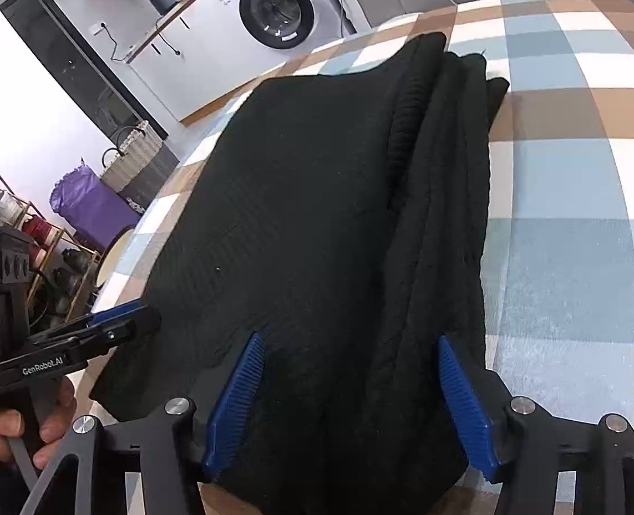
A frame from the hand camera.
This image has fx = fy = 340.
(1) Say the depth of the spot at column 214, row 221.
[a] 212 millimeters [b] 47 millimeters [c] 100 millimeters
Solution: [a]
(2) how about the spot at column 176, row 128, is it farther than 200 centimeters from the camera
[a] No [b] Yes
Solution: [b]
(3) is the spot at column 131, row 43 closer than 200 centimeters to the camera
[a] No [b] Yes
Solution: [a]
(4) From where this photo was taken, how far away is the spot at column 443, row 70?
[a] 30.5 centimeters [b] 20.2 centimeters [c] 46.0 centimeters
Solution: [b]
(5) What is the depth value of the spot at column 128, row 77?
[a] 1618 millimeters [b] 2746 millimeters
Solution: [b]
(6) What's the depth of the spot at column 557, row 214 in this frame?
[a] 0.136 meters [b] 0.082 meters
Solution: [a]
